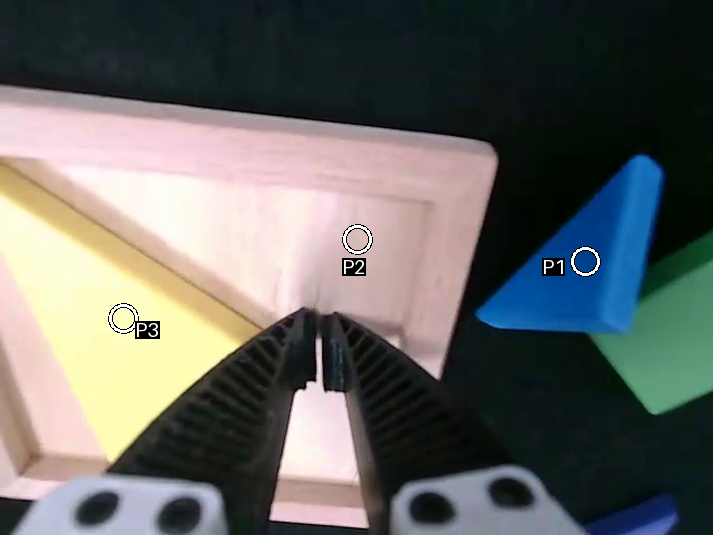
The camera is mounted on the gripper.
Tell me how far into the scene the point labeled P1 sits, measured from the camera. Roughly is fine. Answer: 10 cm
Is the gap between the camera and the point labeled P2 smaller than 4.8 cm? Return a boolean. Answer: false
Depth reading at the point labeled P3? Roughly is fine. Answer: 12 cm
